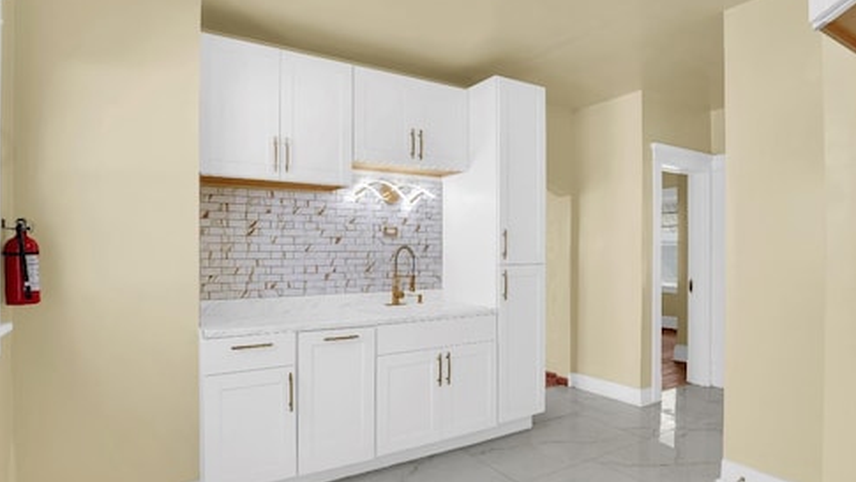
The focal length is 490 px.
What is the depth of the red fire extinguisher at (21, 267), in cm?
202.7
